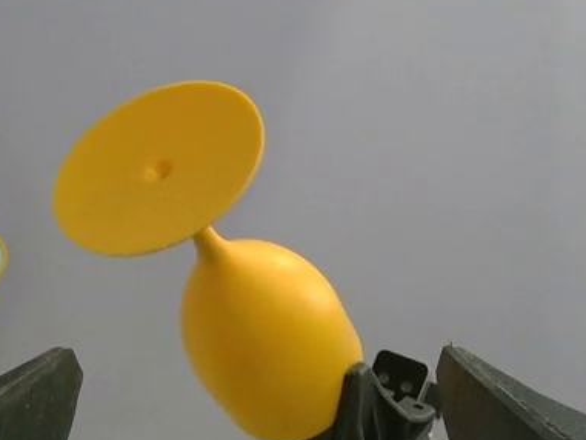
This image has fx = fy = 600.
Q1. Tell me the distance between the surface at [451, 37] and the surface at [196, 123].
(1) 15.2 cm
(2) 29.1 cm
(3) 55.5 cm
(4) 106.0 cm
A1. (3) 55.5 cm

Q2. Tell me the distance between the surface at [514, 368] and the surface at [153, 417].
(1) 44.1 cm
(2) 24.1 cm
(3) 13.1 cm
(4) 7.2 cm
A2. (1) 44.1 cm

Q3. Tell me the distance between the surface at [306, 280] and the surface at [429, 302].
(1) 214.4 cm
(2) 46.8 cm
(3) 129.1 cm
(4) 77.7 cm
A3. (2) 46.8 cm

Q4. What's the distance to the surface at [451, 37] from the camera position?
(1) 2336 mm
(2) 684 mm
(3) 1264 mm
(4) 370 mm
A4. (2) 684 mm

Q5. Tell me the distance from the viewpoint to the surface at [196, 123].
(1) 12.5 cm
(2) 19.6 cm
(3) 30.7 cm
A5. (2) 19.6 cm

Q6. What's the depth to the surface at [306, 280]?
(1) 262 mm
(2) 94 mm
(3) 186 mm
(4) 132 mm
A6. (1) 262 mm

